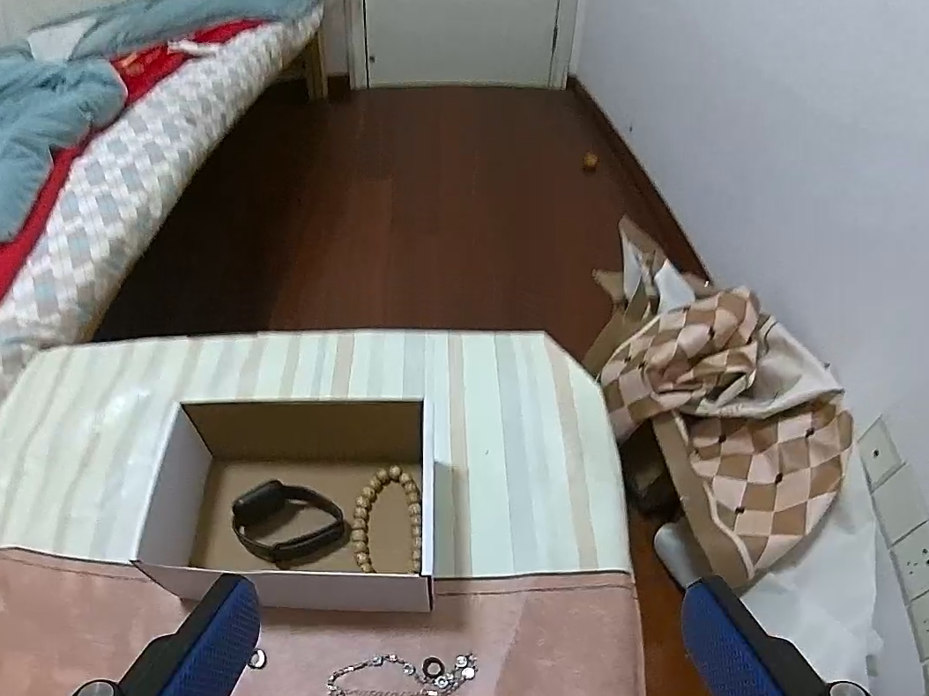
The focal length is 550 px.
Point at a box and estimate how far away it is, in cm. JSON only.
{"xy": [220, 447], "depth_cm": 37.9}
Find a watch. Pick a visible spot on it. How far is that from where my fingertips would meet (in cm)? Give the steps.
Where the fingertips would meet: pixel (474, 578), depth ≈ 12.9 cm
Watch: pixel (264, 499), depth ≈ 34.7 cm
Forward = object depth - fingertip depth = 34.7 - 12.9 = 21.8 cm
Right of the fingertips ≈ -13.9 cm
Down from the fingertips ≈ 1.1 cm
Distance = √(forward² + right² + down²) = √(21.8² + (-13.9)² + 1.1²) = 25.9 cm
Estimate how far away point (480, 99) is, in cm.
190.8
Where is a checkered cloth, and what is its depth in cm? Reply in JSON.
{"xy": [754, 432], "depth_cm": 71.2}
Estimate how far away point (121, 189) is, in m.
0.632
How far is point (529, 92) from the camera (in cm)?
198.2
